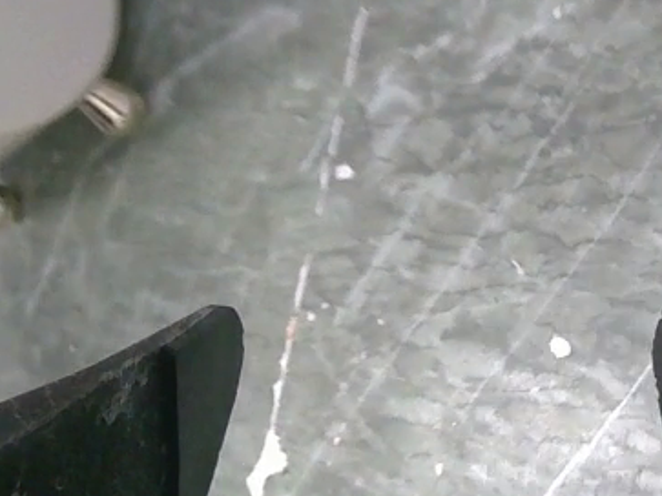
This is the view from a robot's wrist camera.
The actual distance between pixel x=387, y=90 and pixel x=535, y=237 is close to 84 mm.
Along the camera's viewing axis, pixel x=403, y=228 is 296 mm out.
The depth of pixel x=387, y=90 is 300 mm.
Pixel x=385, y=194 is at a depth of 302 mm.
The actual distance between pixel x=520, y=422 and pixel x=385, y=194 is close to 98 mm.
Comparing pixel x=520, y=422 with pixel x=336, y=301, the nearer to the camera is pixel x=520, y=422.
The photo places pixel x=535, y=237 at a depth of 258 mm.
